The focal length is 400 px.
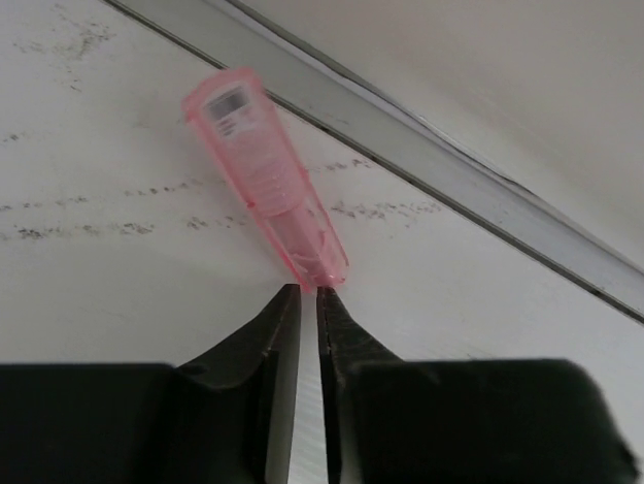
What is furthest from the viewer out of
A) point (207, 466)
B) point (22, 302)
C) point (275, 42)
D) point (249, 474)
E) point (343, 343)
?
point (275, 42)

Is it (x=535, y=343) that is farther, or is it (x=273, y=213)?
(x=535, y=343)

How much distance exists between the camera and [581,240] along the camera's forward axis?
0.668 feet

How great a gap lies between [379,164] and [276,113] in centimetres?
5.0

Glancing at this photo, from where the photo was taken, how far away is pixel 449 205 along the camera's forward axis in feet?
0.607

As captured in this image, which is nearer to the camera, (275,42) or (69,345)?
(69,345)

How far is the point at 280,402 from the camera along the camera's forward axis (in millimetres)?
90

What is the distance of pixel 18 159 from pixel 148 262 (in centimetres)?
5.5

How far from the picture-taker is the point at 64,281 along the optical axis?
5.48 inches

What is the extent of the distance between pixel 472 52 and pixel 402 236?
87 mm

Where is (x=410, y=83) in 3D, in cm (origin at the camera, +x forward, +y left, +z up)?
(17.9, -3.9, 7.0)

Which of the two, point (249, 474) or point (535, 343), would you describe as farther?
point (535, 343)

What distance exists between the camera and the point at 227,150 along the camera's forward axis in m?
0.138

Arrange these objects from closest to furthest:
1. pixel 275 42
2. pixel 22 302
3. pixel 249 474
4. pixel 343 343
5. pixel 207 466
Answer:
pixel 207 466, pixel 249 474, pixel 343 343, pixel 22 302, pixel 275 42

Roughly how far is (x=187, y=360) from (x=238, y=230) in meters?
0.051

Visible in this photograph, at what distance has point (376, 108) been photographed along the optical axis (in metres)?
0.182

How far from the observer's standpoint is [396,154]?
18.1 centimetres

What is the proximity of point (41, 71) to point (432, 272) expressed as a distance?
0.165 meters

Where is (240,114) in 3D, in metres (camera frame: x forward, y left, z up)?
(0.135, 0.027, 0.043)

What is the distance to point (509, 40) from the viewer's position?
0.176 m

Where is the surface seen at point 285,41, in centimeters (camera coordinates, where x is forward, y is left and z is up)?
(17.3, 1.5, 8.6)

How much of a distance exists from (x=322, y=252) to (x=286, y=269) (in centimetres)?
1.7

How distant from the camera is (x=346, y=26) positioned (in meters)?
0.171
